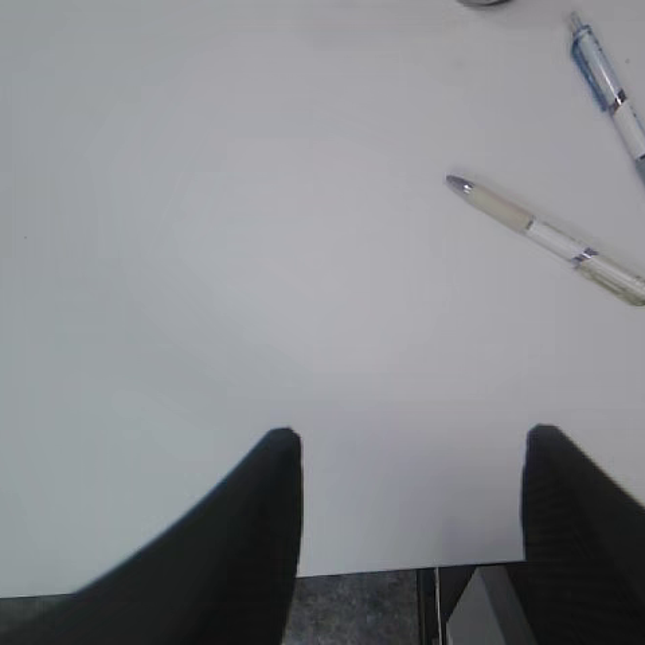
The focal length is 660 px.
How far does the arm still need to advance before the fingertips are even with the cream pen near x=561, y=242? Answer in inches. Just the number.
Answer:
10.2
Do the fingers need to come up or go down in the wrist cam's view to aim at the blue pen near x=626, y=128?
Answer:
up
What is the lateral distance, with direction, from the gripper tips to the blue pen near x=626, y=128? Answer in inches. Just the number. Count right as positive.
Answer:
5.0
